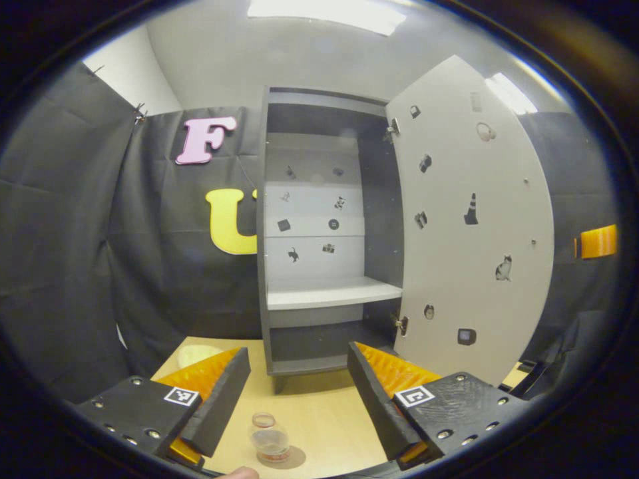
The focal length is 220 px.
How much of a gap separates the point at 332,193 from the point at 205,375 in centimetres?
76.9

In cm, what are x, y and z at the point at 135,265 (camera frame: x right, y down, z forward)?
(-80.8, 13.2, 67.4)

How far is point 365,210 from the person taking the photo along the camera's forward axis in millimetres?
784

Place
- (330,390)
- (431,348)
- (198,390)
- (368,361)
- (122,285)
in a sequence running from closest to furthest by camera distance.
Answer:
(198,390) → (368,361) → (431,348) → (330,390) → (122,285)

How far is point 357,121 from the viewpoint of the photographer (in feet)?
2.032

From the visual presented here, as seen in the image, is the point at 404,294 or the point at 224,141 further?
the point at 224,141

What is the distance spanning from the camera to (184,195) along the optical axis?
2.611ft

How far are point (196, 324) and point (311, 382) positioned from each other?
58.1 centimetres

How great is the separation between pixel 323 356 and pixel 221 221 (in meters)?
0.699

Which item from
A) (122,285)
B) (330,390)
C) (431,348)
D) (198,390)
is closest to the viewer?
(198,390)

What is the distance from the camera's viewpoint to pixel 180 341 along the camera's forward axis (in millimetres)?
739

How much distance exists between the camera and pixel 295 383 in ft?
1.740

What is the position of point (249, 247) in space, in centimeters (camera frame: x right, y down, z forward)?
(-28.3, 3.5, 83.3)

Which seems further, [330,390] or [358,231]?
[358,231]

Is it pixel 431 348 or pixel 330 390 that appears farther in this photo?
pixel 330 390

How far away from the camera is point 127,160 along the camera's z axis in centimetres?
69.6

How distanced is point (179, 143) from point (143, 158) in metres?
0.220

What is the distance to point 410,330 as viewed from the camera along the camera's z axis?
1.550 ft

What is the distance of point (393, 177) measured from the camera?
58.9cm

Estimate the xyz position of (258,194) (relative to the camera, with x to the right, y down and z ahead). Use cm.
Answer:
(-12.5, -10.7, 42.0)

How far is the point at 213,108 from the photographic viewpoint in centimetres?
94.1

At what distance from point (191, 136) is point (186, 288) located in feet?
2.906

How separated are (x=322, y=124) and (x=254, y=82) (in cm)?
193.9
